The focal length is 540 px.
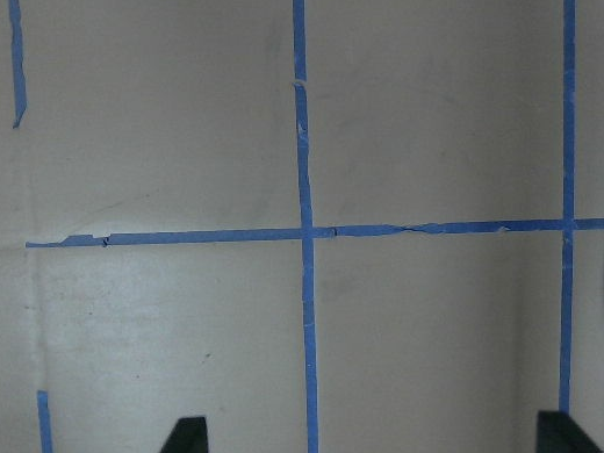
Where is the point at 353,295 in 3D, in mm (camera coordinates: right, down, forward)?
(47, 63, 489)

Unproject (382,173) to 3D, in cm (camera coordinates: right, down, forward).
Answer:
(7.2, -4.7, 47.8)

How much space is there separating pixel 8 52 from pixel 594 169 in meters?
0.522

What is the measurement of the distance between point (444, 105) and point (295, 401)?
300 millimetres

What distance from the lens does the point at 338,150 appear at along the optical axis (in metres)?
0.477

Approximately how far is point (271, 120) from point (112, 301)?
0.217 m

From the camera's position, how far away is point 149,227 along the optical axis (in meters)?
0.488

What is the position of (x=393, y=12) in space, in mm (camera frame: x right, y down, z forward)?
(79, -185, 464)

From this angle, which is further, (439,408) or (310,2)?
(439,408)

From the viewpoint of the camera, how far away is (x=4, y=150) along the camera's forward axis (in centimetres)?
48.5

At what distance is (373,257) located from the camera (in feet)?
1.592

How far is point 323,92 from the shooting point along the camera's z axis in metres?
0.472

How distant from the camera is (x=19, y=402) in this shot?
1.662 feet

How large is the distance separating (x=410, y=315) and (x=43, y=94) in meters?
0.377

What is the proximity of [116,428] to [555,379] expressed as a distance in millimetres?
410

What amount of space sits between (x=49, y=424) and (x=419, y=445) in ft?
1.130

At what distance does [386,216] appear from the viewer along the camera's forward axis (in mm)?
482

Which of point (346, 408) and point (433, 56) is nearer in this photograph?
point (433, 56)

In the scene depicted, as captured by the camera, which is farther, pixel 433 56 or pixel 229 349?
pixel 229 349

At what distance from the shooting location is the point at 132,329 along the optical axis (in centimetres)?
49.7

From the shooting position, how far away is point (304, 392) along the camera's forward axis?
499 millimetres
